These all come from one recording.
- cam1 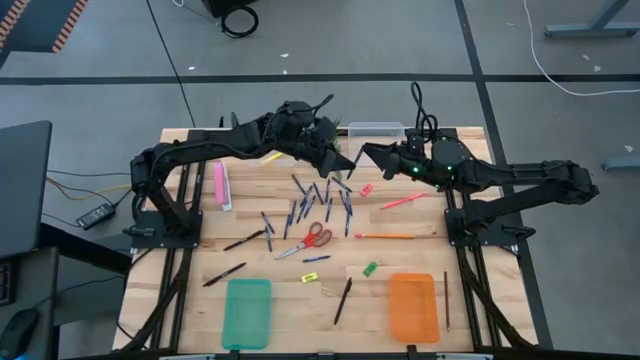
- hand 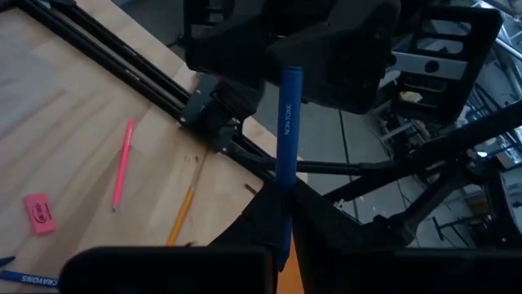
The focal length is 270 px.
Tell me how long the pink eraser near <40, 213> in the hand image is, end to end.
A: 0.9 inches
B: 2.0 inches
B
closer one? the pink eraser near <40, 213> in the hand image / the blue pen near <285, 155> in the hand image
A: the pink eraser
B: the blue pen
B
